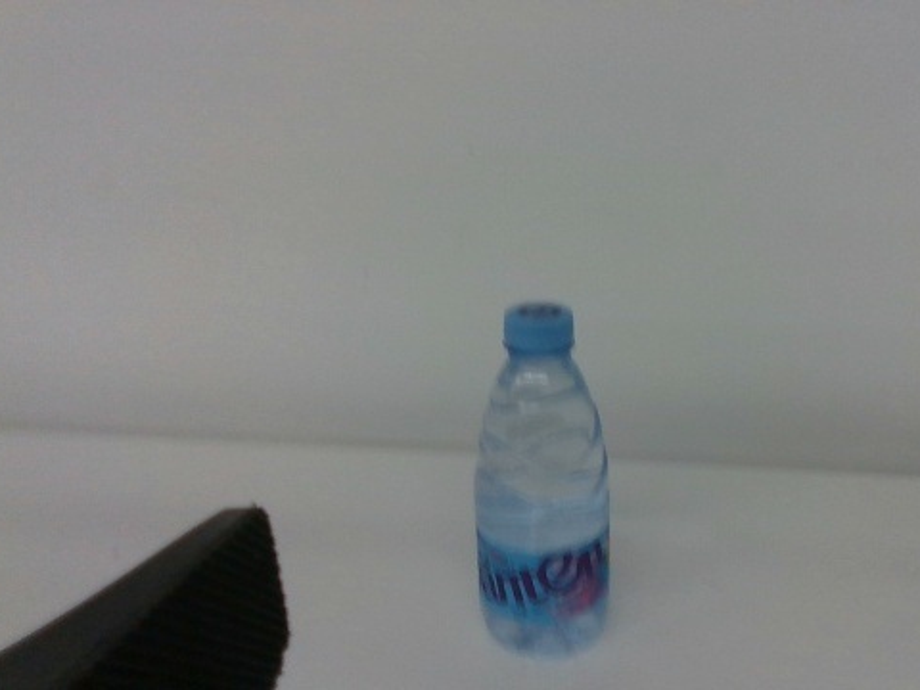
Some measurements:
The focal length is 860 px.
Give an estimate of the overall length of the bottle at (x=543, y=501). [millimetres] Roughly is fine. Leave out the unit. -> 166
What's the grasp width for the bottle at (x=543, y=501)? [millimetres] Roughly is fine. Leave out the unit. -> 59
